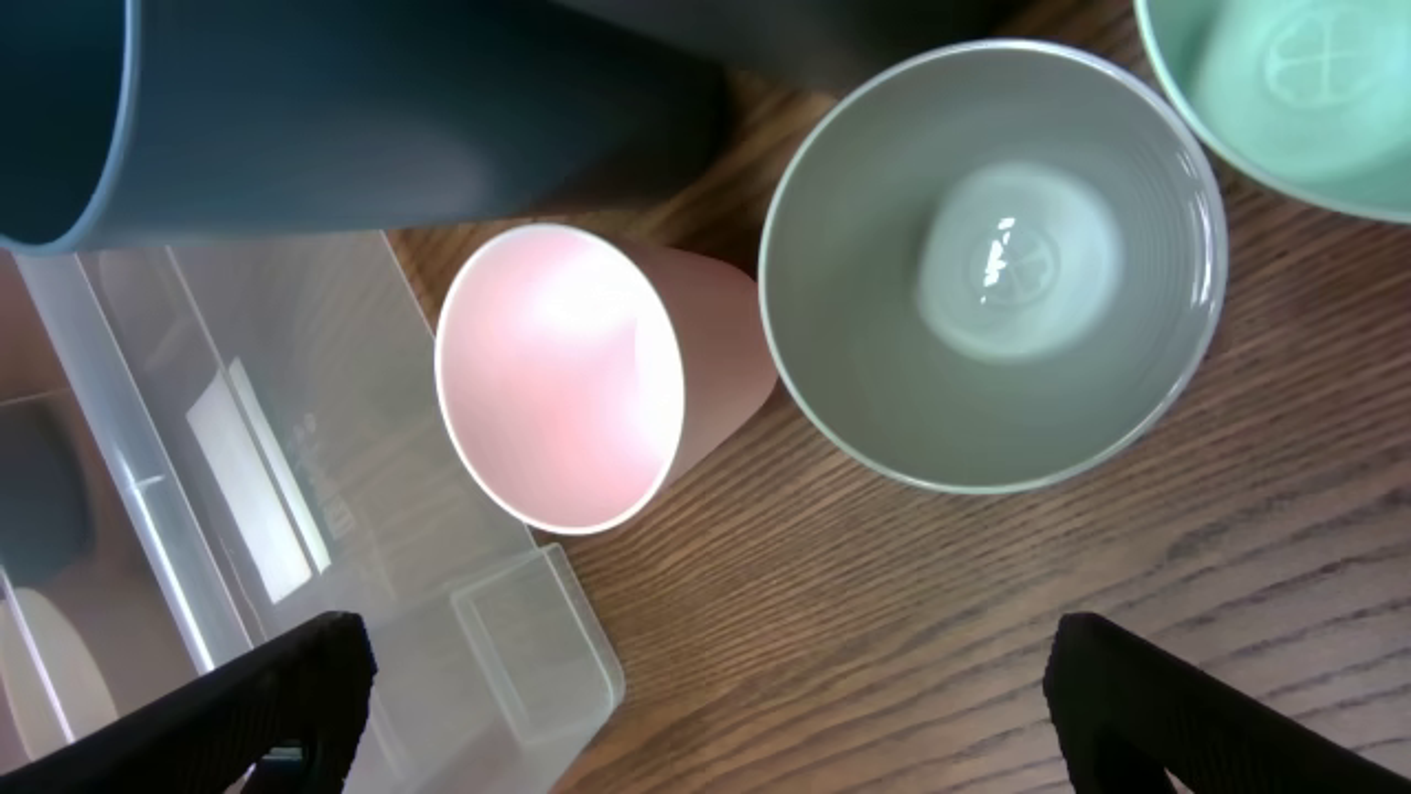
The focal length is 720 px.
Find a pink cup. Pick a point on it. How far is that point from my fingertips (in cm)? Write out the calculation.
Where the fingertips would meet: pixel (697, 656), depth ≈ 9.5 cm
Pink cup: pixel (605, 365), depth ≈ 22.3 cm
Forward = object depth − fingertip depth = 22.3 − 9.5 = 12.8 cm
Right of the fingertips ≈ -2.9 cm
Down from the fingertips ≈ -4.4 cm
Distance = √(forward² + right² + down²) = √(12.8² + (-2.9)² + (-4.4)²) = 13.8 cm
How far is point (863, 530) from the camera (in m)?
0.228
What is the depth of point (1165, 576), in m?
0.189
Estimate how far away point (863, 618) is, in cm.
23.3
